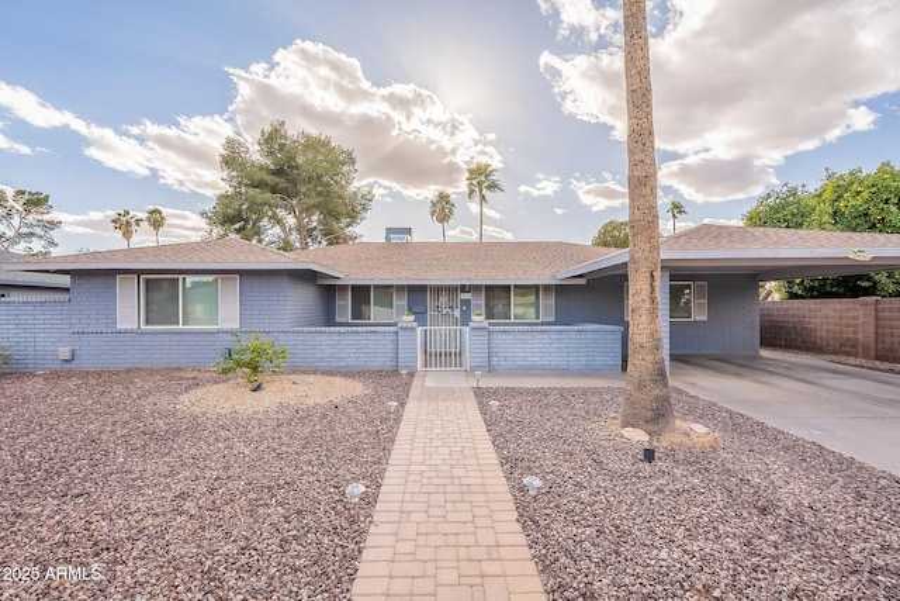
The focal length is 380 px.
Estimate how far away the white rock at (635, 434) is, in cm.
470.3
